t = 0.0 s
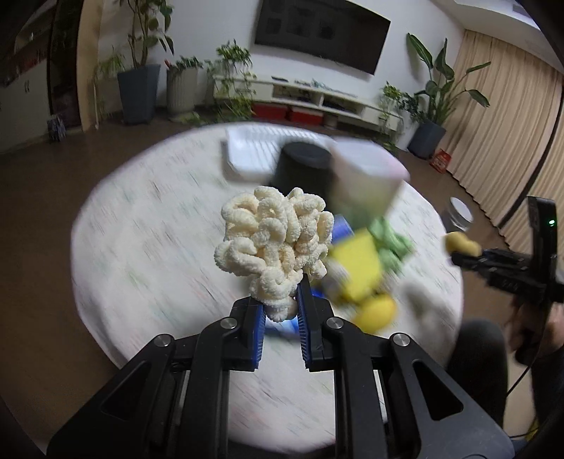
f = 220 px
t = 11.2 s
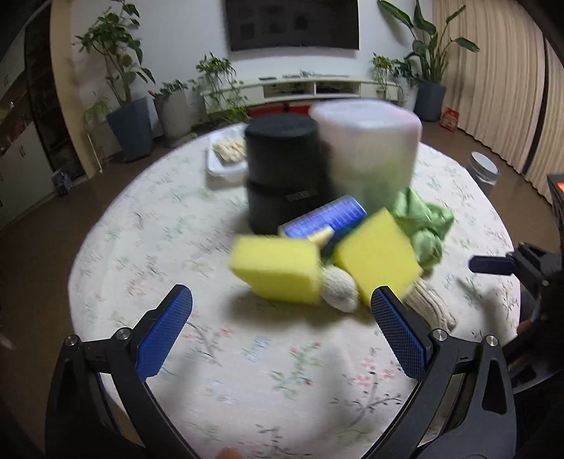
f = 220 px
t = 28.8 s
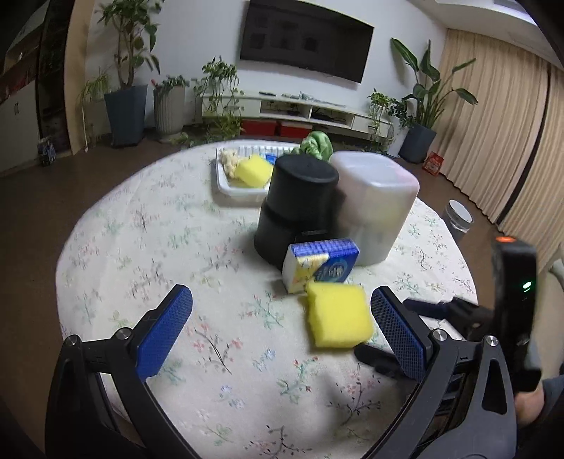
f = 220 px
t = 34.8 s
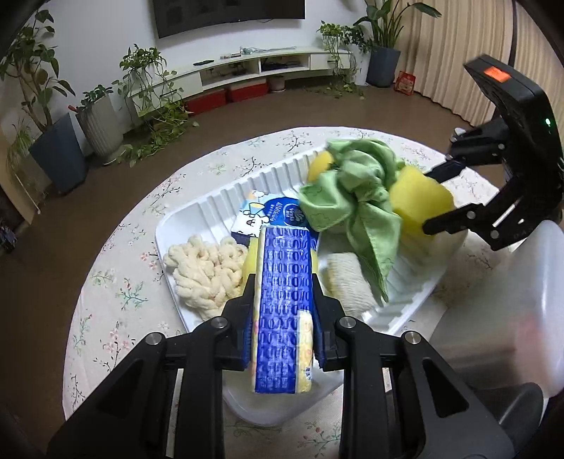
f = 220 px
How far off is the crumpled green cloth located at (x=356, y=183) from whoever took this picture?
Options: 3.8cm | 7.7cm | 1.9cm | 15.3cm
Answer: 15.3cm
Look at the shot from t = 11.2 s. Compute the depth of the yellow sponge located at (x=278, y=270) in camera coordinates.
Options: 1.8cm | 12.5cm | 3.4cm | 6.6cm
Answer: 12.5cm
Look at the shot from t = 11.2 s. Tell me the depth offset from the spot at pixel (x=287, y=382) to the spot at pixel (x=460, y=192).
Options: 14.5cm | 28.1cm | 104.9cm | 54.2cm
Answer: 14.5cm
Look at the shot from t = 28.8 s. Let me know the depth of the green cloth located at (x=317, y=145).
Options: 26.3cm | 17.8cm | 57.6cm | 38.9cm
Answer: 38.9cm
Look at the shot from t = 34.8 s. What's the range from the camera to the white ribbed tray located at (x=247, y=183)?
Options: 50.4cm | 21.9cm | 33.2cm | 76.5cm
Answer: 21.9cm
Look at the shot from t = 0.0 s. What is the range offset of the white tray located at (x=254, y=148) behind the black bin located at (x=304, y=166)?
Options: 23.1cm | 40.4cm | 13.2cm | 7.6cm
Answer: 23.1cm
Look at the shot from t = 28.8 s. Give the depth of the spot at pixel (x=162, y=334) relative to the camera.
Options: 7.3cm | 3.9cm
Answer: 7.3cm
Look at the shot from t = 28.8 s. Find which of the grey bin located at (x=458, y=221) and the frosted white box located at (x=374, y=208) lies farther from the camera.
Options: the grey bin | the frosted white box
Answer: the grey bin
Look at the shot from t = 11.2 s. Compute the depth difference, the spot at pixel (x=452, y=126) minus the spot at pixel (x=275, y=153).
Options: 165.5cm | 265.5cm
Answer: 165.5cm
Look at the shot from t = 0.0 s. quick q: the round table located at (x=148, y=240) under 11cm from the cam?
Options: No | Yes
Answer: No
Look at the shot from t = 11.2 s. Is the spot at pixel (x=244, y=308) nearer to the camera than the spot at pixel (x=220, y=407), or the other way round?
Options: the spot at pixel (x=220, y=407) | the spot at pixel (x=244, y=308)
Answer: the spot at pixel (x=220, y=407)
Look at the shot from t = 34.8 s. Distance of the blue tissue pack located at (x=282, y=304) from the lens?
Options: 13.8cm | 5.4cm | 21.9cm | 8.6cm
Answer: 8.6cm
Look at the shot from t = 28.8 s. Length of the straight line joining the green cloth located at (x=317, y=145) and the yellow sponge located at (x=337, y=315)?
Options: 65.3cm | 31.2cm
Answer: 31.2cm
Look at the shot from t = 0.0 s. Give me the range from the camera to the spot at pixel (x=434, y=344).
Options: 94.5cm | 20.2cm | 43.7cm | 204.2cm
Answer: 20.2cm
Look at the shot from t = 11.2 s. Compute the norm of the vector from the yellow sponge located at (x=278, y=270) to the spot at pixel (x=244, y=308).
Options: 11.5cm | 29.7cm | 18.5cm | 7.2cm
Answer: 7.2cm
